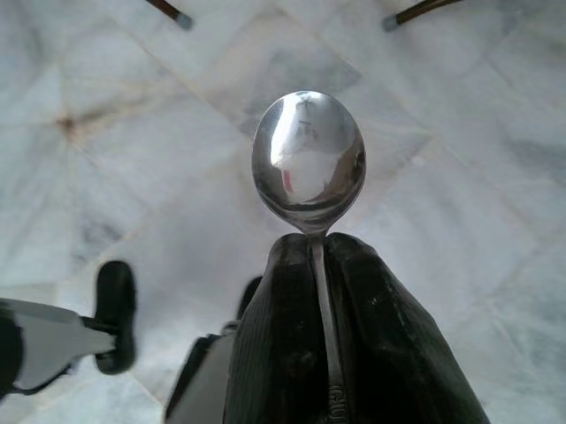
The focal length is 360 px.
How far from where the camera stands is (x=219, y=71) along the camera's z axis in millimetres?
740

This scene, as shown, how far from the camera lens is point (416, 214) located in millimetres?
672

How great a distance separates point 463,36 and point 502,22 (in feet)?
0.425

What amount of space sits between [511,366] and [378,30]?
68.9 centimetres

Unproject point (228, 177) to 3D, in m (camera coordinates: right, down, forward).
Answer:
(-0.103, -0.061, 0.699)

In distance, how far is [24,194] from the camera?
2.333 feet

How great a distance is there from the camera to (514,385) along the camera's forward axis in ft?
2.051

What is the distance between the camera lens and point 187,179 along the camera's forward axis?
0.701 metres

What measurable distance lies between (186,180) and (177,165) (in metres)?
0.036

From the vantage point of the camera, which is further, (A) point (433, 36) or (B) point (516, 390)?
(A) point (433, 36)

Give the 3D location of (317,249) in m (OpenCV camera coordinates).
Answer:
(0.009, 0.011, 0.096)

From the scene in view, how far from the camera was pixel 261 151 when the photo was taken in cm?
11.5

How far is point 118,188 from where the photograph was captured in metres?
0.704

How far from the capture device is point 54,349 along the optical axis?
42.8 centimetres

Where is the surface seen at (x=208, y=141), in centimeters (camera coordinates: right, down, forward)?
(-14.5, -13.2, 71.3)

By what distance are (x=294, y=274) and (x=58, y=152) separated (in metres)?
0.803

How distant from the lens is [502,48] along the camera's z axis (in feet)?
2.651

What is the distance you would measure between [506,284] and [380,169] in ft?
1.005

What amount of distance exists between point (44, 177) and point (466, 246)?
2.698 ft
